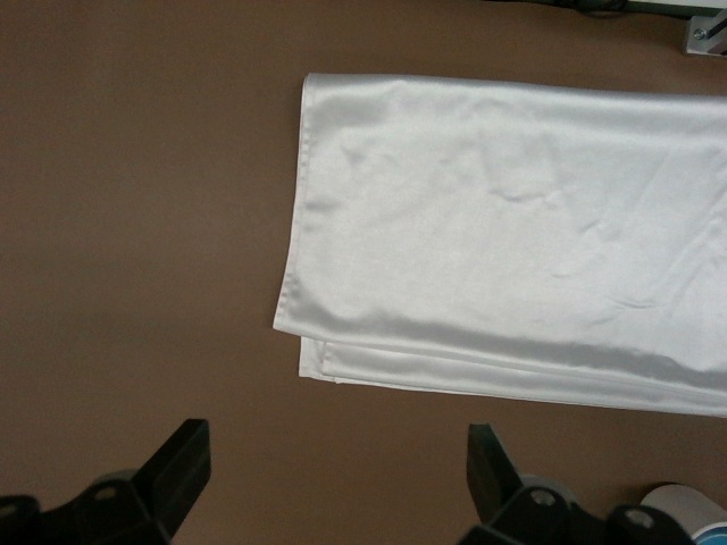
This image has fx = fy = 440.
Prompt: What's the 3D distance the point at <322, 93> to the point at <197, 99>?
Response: roughly 160 millimeters

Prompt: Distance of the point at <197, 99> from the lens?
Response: roughly 535 millimeters

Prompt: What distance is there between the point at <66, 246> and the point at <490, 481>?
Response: roughly 602 millimeters

